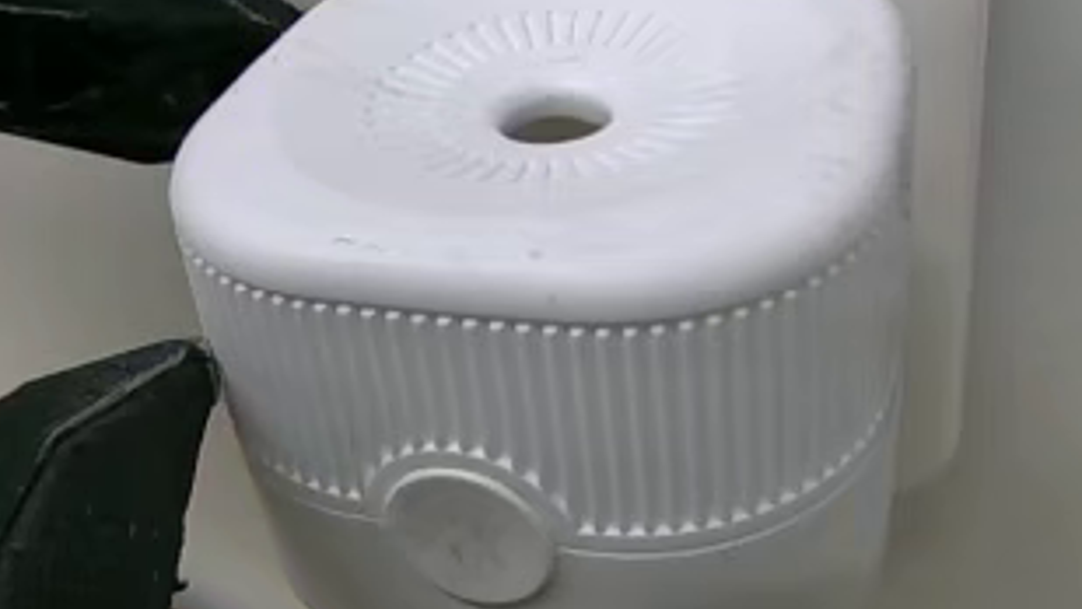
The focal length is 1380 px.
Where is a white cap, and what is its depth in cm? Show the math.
Position in the image: (548, 218)
Opposite edges: (201, 308), (898, 325)
Size in pixels = sqrt((898 - 201)^2 + (325 - 308)^2) = 697 px
Real size: about 5.1 cm
Distance = focal length * real size / size in pixels = 1380 * 5.1 / 697 = 10.1 cm
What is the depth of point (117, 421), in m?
0.08
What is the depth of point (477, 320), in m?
0.09
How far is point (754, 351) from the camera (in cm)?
9.1
